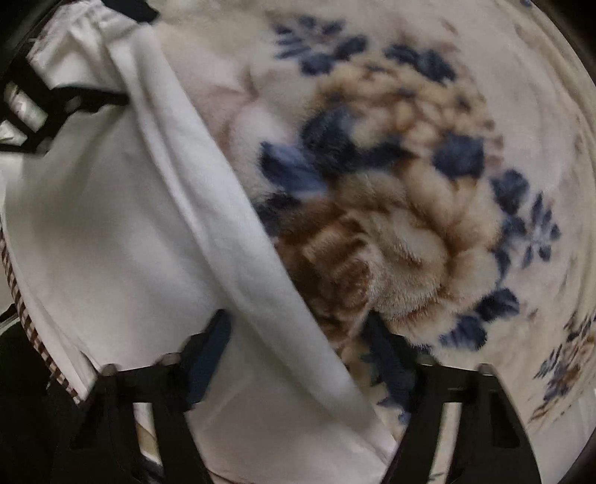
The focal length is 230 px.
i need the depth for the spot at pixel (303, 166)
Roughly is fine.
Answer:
Maybe 9 cm.
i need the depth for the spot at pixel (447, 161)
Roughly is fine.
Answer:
Maybe 8 cm.
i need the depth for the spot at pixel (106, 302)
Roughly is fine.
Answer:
Maybe 13 cm.
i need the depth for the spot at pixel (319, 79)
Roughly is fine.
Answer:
Maybe 8 cm.
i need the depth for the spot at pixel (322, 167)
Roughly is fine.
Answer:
Maybe 9 cm.
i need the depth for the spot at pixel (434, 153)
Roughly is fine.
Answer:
Maybe 8 cm.
